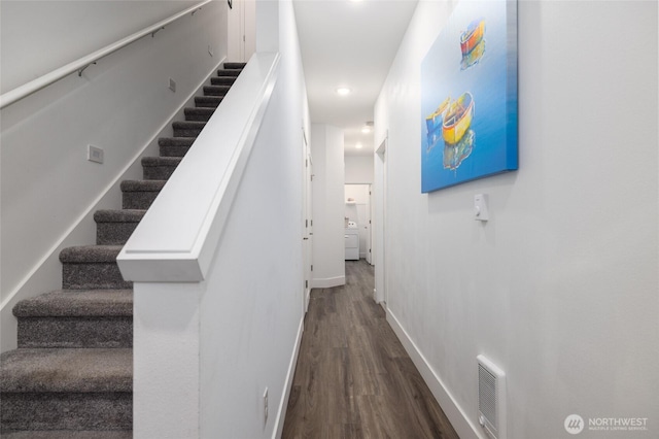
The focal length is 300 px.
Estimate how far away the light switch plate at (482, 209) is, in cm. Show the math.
Endpoints: (480, 193), (482, 221)
True size ≈ 12.3 cm
Apparent size = √((482 - 480)² + (221 - 193)²) = 28 px
Depth = focal length × true size / apparent size = 300 × 12.3 / 28 = 131.8 cm
